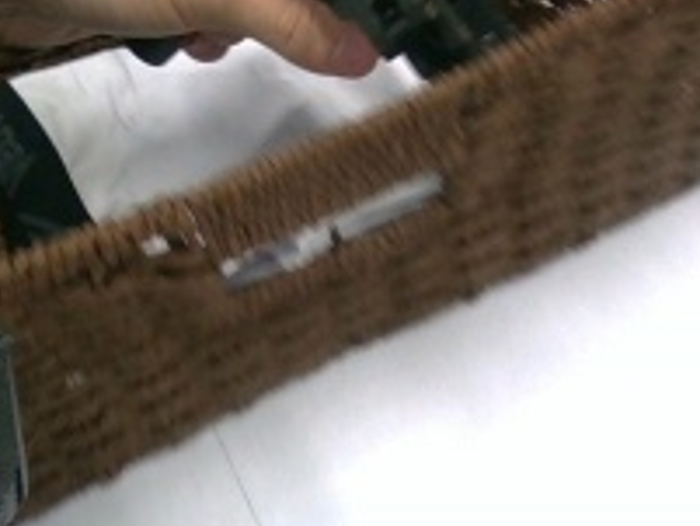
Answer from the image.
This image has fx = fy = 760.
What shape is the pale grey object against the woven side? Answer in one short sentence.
It is long, thin and fairly straight, like a narrow bar.
Does the spot seen at (15, 172) appear deeper in the image than the spot seen at (161, 116)?
Nope.
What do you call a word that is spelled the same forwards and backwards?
A palindrome
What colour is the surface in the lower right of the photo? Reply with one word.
White
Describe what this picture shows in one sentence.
A blurry close-up shows a hand over a brown woven basket that holds something white and some dark items, with a white surface below.
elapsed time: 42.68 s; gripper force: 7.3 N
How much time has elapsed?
42.68 s
